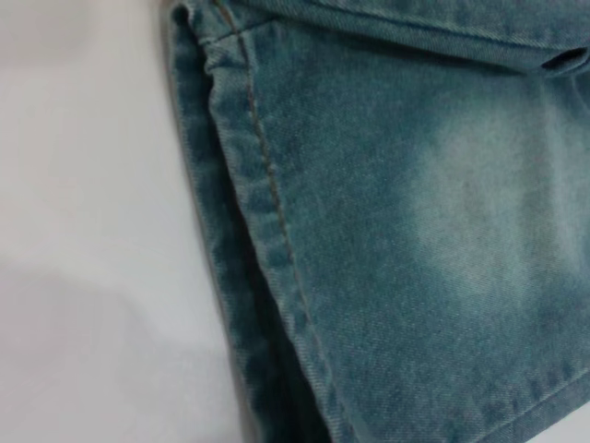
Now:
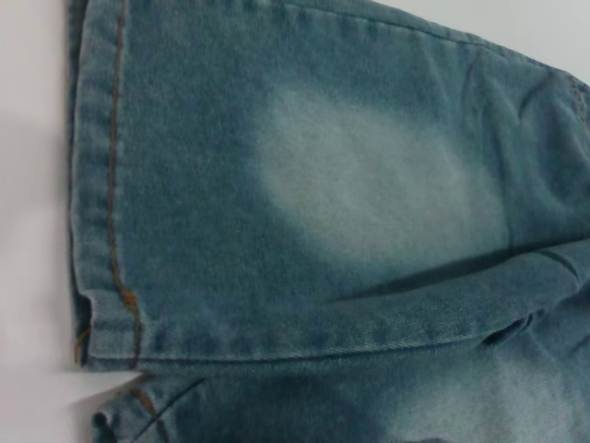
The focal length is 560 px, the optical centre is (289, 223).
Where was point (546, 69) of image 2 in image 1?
out of view
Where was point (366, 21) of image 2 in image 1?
out of view
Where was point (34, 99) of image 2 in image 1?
out of view
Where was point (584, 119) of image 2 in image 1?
out of view
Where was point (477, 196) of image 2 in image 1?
out of view
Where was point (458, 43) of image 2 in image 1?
out of view
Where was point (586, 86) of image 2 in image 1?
out of view
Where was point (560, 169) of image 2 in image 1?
out of view
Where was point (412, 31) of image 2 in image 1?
out of view
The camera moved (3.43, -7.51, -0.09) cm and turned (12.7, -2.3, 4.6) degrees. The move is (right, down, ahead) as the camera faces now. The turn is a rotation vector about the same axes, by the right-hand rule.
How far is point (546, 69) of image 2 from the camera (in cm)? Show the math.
Match in image 1: out of view, so can't triangulate
Depth by eye: about 43.4 cm
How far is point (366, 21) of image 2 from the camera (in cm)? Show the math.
Match in image 1: out of view, so can't triangulate
Depth by eye: about 33.4 cm
